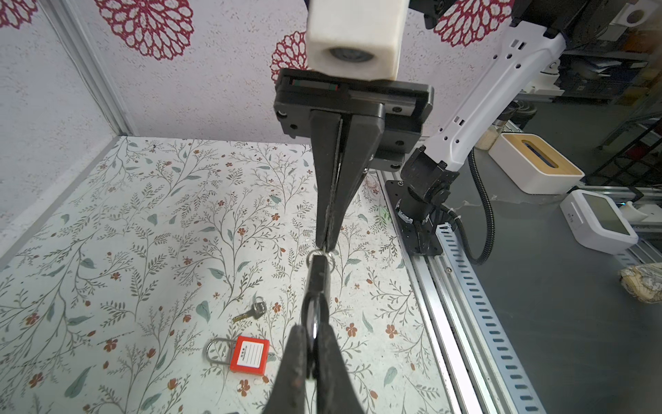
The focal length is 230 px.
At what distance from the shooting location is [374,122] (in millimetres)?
137

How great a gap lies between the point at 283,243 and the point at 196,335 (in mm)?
194

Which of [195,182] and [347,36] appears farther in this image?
[195,182]

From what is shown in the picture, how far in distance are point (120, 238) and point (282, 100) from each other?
0.47 metres

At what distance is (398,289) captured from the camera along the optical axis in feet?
1.35

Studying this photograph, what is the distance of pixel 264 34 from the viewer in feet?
1.82

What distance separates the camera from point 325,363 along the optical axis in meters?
0.07

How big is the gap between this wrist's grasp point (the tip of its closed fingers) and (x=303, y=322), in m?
0.006

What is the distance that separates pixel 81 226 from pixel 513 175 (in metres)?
1.01

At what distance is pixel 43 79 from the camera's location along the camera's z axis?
49.0cm

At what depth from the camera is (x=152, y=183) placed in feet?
1.78

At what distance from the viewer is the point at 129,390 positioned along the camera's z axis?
0.30 meters

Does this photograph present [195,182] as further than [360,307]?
Yes

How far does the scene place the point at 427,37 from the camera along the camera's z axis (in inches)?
22.25

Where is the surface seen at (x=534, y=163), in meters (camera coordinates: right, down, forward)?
(0.564, -0.098, 0.583)

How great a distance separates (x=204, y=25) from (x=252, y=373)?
664 millimetres

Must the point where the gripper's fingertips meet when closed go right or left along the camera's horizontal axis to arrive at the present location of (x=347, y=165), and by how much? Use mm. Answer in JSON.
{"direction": "right", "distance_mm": 23}

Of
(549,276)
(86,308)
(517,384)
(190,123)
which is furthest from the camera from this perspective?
(190,123)

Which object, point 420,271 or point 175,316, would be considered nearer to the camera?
point 175,316

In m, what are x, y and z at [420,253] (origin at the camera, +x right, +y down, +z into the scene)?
(0.213, 0.088, 0.452)

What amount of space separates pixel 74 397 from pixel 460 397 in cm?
50.4

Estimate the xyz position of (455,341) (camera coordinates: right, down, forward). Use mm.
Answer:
(231, 203, 368)

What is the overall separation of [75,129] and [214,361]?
631mm

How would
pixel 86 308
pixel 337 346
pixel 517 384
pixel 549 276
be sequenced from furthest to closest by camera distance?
pixel 549 276 > pixel 86 308 > pixel 517 384 > pixel 337 346

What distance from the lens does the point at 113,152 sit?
1.978ft

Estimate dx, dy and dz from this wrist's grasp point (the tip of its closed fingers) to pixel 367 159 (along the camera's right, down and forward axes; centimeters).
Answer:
(3.4, -7.7, 4.7)

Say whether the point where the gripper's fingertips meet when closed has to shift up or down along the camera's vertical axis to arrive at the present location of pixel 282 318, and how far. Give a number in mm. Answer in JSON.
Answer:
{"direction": "down", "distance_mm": 118}
